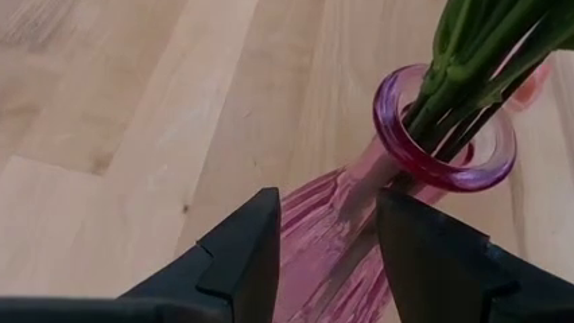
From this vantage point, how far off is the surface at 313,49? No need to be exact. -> 31 cm.
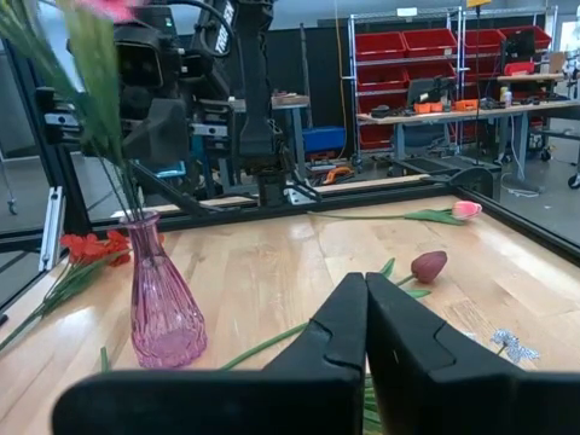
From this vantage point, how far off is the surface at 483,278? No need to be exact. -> 46 cm.
